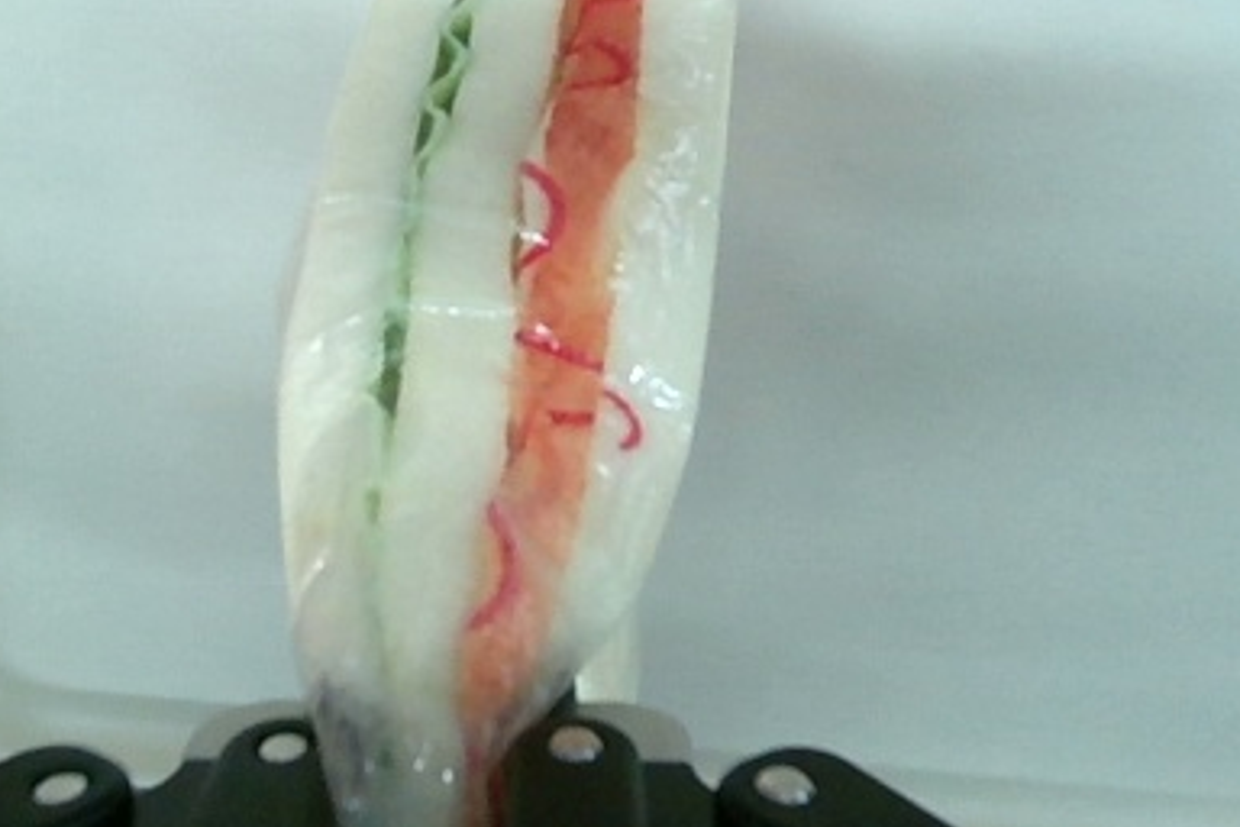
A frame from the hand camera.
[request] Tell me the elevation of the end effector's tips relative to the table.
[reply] 11.8 cm
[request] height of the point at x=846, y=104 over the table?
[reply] 0.0 cm
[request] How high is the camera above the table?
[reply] 25.6 cm
